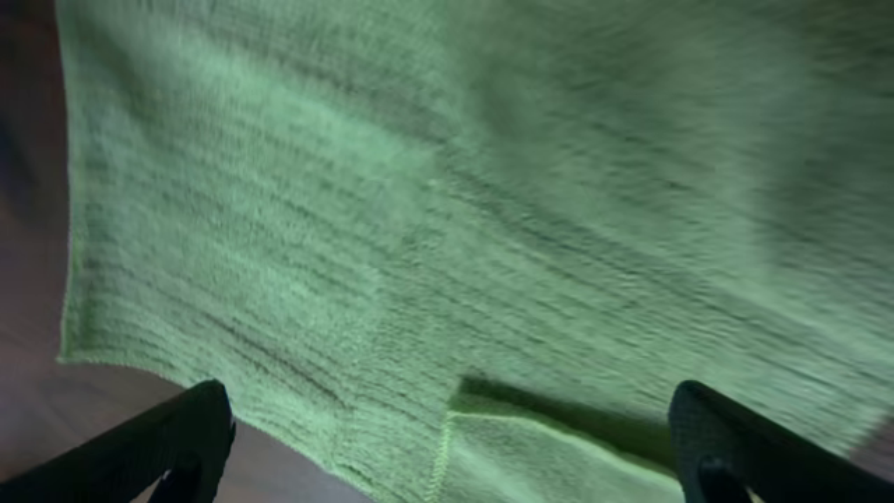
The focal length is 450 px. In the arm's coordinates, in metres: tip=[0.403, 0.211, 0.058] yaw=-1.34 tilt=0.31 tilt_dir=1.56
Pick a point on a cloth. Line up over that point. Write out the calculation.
Cloth: at (538, 197)
Going straight down, the gripper lands at: (502, 286)
Gap right in the picture ≈ 0.009 m
Gap up in the picture ≈ 0.032 m
Picture right, in the arm's axes = (cos(yaw), sin(yaw)) = (cos(-1.34), sin(-1.34)) = (0.229, -0.973)
Picture up, in the arm's axes = (-sin(yaw), cos(yaw)) = (0.973, 0.229)
Move = gap right × picture right + gap up × picture up = 0.009 × (0.229, -0.973) + 0.032 × (0.973, 0.229) = (0.033, -0.001) m
New position = tip + move = (0.403, 0.211) + (0.033, -0.001) = (0.436, 0.210) m
Distance to move = √(0.033² + (-0.001)²) = 0.033 m
Already lined up (within 0.02 m)? 0.033 ≥ 0.02, so no
